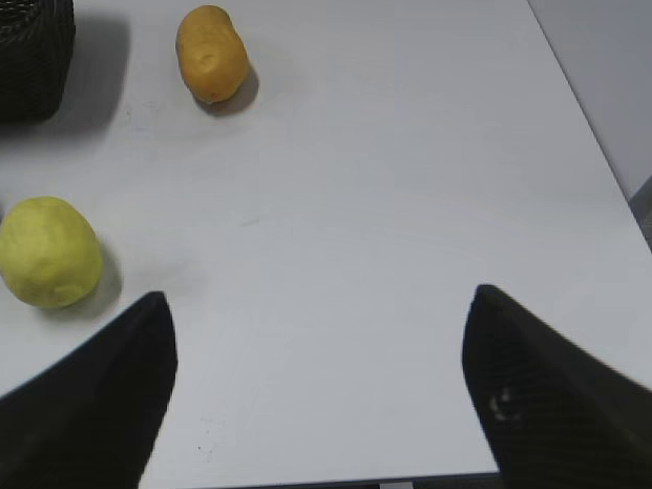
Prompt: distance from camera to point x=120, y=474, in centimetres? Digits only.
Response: 9.2

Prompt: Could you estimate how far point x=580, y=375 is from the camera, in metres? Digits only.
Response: 0.083

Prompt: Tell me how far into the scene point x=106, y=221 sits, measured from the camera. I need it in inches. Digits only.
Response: 15.3

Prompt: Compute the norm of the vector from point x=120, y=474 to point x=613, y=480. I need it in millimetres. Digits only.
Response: 78

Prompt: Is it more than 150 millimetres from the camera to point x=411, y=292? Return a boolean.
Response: true

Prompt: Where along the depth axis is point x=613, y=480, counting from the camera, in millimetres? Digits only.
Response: 68

